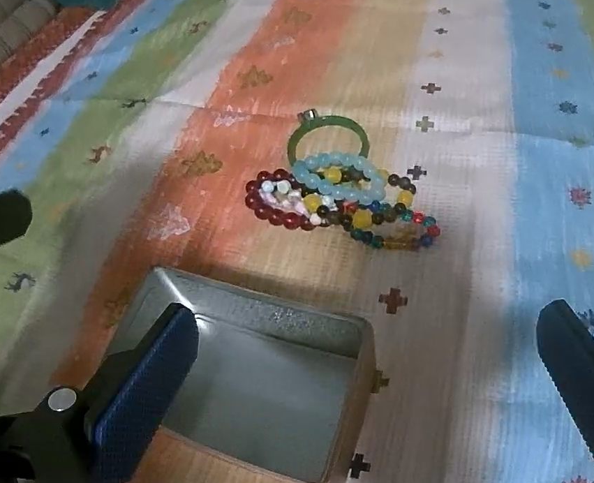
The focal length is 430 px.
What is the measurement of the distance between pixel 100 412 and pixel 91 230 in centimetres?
32.7

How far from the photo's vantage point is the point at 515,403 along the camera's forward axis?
0.225m

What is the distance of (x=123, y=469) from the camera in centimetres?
7.6

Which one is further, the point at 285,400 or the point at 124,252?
the point at 124,252

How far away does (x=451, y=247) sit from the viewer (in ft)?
0.977

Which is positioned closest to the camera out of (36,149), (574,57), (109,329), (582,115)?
(109,329)

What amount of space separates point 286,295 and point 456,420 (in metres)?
0.144

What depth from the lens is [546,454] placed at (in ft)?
0.671

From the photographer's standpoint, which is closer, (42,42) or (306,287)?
(306,287)

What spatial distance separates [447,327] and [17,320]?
0.356 metres

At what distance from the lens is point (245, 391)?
26.8 cm

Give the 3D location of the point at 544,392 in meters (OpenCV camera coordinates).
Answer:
(0.148, 0.100, 0.224)

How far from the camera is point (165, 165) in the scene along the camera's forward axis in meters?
0.392

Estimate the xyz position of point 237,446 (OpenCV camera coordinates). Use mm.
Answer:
(-42, 129, 249)

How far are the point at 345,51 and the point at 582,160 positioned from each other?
0.280m

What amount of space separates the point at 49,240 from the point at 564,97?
53.2 cm

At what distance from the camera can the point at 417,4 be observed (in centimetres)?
48.2

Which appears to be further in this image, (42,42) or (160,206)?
(42,42)

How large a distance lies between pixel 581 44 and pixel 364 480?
0.520 metres

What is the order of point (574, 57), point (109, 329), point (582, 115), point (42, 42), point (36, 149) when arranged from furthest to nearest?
point (42, 42) > point (36, 149) > point (574, 57) > point (582, 115) > point (109, 329)

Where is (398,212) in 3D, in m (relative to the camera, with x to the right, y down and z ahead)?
(0.077, -0.022, 0.318)

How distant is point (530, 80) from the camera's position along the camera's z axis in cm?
37.6

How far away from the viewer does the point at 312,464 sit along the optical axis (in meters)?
0.235
